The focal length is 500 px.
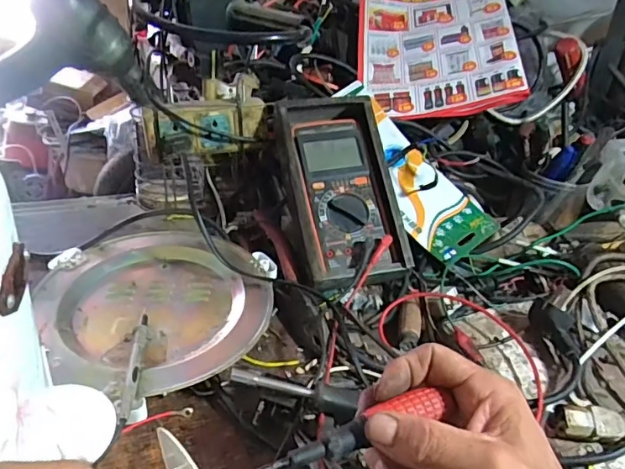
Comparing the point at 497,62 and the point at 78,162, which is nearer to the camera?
the point at 497,62

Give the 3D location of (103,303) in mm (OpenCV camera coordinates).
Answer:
(-191, 63, 459)

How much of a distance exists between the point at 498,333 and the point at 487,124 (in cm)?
36.8

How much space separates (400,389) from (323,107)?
1.250 ft

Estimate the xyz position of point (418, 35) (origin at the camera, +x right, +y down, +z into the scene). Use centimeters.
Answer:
(15.7, -29.3, 74.1)

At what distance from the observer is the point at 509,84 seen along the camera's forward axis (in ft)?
2.050

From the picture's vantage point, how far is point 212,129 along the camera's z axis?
552 mm

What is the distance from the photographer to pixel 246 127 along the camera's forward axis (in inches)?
22.19

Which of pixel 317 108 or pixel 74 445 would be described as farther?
pixel 317 108

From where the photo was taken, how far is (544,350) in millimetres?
459

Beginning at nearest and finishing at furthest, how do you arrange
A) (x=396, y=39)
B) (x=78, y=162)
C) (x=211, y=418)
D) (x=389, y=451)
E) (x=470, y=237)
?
(x=389, y=451)
(x=211, y=418)
(x=470, y=237)
(x=396, y=39)
(x=78, y=162)

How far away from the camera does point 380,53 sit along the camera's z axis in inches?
28.80

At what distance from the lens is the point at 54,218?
23.45 inches

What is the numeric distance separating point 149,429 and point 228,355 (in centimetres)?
7.9

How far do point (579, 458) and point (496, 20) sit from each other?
590mm

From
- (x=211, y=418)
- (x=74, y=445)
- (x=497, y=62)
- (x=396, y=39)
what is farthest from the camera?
(x=396, y=39)

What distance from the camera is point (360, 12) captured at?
770 millimetres

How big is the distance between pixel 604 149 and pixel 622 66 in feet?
0.735

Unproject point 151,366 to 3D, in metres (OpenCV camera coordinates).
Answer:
(-0.128, 0.105, 0.399)

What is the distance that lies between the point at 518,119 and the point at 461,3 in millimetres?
202

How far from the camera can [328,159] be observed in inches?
21.46

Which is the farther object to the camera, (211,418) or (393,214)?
(393,214)

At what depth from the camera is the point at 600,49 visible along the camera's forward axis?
713 millimetres
